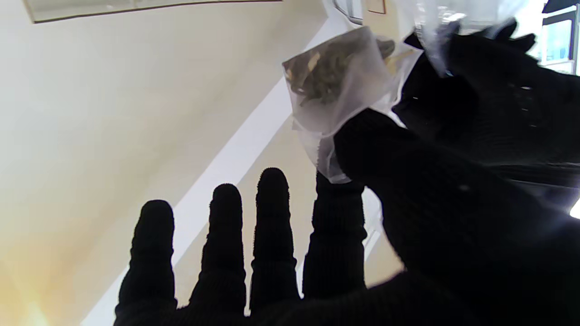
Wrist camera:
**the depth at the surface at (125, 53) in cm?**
33

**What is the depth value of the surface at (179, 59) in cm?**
36

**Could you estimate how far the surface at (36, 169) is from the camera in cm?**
30

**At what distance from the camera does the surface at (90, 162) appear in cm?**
32

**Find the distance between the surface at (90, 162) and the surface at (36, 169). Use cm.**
6

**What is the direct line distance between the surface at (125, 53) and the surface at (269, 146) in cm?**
24

